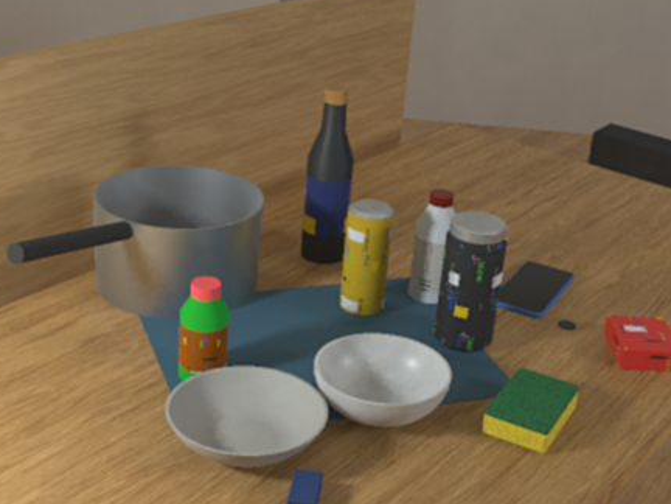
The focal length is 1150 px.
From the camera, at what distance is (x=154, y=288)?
132.1 cm

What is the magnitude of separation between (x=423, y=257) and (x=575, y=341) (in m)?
0.209

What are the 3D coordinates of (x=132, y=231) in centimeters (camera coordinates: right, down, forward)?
(-22.6, -2.4, 129.8)

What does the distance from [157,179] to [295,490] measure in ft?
1.826

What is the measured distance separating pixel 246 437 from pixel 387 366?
0.191 meters

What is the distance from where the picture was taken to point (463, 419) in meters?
1.197

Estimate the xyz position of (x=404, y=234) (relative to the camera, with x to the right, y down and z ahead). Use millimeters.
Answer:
(98, -25, 1617)

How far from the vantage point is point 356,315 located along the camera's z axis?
1376 mm

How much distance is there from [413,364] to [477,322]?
108 millimetres

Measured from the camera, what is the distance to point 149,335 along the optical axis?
4.274ft

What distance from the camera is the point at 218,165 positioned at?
1767 millimetres

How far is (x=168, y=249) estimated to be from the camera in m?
1.298

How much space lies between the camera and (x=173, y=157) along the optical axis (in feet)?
5.503

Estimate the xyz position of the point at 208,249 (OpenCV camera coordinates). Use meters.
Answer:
(-0.143, -0.003, 1.310)

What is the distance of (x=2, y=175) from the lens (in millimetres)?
1433

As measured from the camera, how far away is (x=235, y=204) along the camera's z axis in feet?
4.798

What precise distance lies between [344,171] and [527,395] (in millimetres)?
412
